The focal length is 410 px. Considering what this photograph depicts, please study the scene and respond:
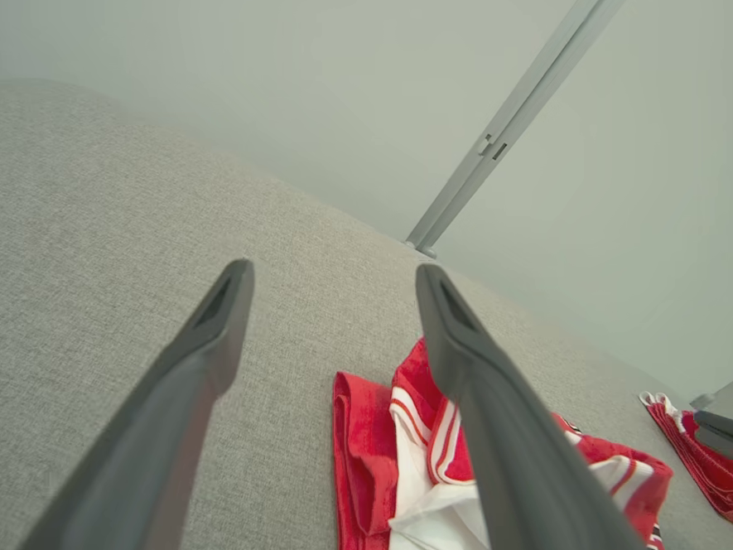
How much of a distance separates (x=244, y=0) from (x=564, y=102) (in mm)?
571

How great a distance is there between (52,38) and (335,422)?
2.651 ft

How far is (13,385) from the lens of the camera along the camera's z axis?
0.168 metres

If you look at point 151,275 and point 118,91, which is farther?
point 118,91

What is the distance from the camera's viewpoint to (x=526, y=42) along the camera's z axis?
26.22 inches

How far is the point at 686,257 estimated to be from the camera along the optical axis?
3.013 ft

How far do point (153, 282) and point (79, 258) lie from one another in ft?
0.149

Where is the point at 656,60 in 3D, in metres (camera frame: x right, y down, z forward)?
(0.490, -0.364, 0.696)

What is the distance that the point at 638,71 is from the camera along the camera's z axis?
70.6cm

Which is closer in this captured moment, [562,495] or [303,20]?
[562,495]

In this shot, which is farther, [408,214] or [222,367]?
[408,214]

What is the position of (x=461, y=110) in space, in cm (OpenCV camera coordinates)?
(17.1, -29.3, 72.2)

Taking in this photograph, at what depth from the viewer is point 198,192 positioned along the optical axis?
1.133 ft

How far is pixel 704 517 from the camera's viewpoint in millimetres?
392

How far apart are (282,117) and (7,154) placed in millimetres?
499

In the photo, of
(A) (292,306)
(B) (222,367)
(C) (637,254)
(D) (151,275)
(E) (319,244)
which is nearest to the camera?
(B) (222,367)

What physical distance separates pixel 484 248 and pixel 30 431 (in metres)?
0.838

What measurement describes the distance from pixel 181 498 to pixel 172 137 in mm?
431

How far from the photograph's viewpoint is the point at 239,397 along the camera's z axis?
0.225 metres

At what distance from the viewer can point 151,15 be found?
60.5 cm

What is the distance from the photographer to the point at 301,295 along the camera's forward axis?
0.313 m

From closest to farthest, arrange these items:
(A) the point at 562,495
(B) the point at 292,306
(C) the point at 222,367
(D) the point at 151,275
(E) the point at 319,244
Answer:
1. (A) the point at 562,495
2. (C) the point at 222,367
3. (D) the point at 151,275
4. (B) the point at 292,306
5. (E) the point at 319,244

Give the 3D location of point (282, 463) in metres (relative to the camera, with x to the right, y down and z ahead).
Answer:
(-0.043, 0.098, 0.213)
